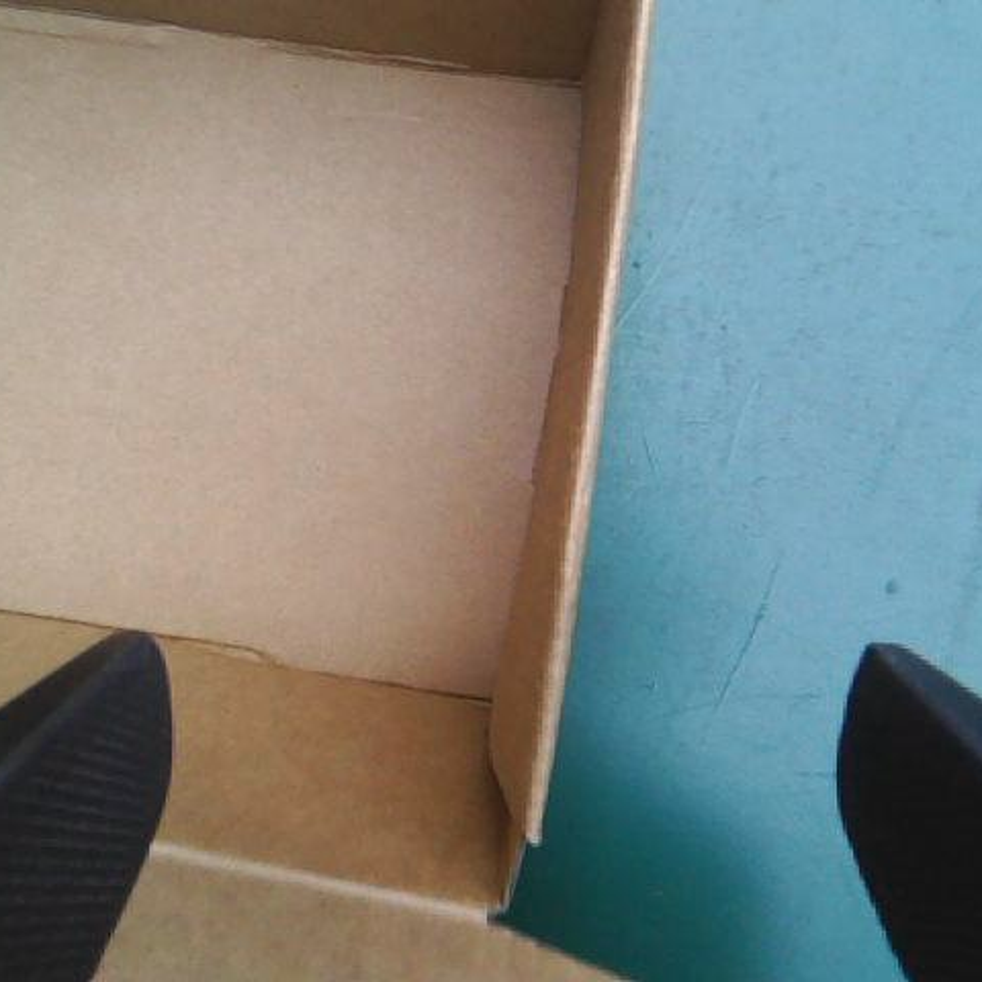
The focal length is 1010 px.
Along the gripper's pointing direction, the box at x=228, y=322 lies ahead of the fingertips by 0.187 meters.
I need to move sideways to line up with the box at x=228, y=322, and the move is 0.081 meters left.
